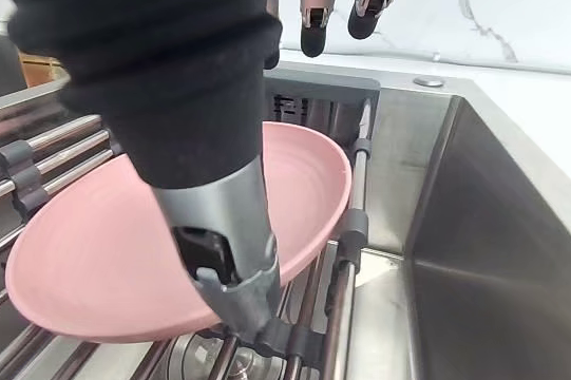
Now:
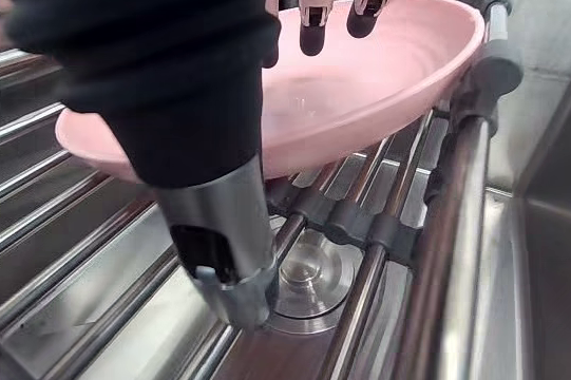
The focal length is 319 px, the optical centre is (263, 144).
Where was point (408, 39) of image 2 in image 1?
[307, 154]
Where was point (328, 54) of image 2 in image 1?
hidden
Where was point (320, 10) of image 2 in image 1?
on the gripper
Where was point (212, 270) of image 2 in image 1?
on the gripper
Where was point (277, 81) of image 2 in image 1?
hidden
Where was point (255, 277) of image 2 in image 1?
on the gripper
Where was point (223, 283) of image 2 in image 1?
on the gripper
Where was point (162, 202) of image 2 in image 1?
on the gripper
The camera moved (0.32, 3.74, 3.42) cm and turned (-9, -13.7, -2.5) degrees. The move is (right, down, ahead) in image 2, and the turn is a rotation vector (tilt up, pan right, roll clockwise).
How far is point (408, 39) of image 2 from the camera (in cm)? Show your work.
Match in image 1: (307, 154)
Lens distortion: small
With the camera's turn undone = (307, 154) rotated by (9, 13.7, 2.5) degrees = (390, 106)
Parallax in y = 106 - 39 = 67 px
Pixels from centre = 106 - 144 = -38 px
Depth = (focal length × move down - pixels from centre × move ahead) / parallax = (319 × 3.74 - (-38) × 3.42) / 67 = (1193.06 - (-129.96)) / 67 = 1323.02 / 67 = 19.7 cm
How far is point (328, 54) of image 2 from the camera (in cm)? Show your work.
Match in image 1: hidden, so can't triangulate
Depth by eye ≈ 23.5 cm
